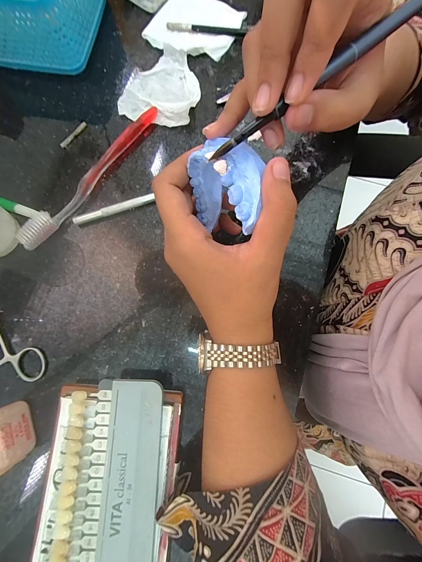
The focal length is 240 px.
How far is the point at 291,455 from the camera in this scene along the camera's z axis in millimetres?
145

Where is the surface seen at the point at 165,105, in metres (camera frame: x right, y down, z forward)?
(-0.049, -0.188, 0.253)

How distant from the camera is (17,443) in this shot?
0.177 m

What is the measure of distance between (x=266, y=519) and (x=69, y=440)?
0.139 meters

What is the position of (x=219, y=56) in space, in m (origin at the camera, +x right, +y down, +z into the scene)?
(0.010, -0.256, 0.271)

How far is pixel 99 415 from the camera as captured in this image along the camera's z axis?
17.9cm

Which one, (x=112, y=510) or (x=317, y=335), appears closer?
(x=112, y=510)

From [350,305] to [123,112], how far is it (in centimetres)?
29.9

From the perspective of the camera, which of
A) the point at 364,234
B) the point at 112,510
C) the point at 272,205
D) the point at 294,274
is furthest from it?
the point at 294,274

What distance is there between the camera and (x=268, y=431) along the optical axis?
143mm

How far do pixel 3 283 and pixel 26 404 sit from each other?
0.110m

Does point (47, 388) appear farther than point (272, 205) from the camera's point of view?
Yes

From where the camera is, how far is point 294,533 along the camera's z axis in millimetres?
131

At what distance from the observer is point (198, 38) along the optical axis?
0.888ft

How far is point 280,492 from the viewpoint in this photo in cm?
13.4

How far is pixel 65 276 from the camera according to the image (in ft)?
0.733

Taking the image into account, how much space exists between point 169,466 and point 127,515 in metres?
0.038

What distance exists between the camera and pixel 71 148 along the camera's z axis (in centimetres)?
24.8

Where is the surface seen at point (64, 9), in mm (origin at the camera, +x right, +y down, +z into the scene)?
(-138, -257, 224)

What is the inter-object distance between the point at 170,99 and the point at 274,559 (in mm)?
376

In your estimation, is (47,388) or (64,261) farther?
(64,261)

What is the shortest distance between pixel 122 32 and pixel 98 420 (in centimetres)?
40.8

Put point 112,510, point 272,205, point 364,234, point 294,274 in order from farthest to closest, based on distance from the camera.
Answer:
point 294,274 → point 364,234 → point 112,510 → point 272,205
